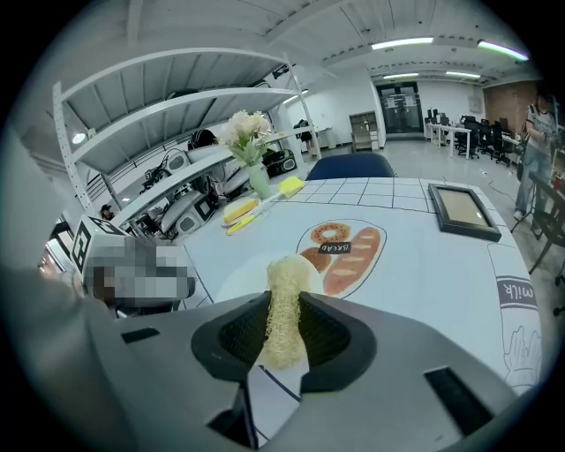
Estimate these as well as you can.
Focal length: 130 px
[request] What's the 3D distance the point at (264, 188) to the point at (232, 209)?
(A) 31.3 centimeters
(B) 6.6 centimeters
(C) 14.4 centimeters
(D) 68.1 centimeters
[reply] (C)
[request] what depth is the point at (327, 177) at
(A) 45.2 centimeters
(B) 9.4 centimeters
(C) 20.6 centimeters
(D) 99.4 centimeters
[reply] (A)
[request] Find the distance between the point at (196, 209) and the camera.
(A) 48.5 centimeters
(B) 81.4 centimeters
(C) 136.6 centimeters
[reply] (B)
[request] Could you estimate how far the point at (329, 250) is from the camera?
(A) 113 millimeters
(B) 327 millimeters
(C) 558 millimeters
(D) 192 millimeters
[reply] (D)
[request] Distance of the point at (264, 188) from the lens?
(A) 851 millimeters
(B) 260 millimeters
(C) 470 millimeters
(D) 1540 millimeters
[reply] (C)
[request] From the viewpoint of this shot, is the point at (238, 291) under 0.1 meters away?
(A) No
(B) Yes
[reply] (A)
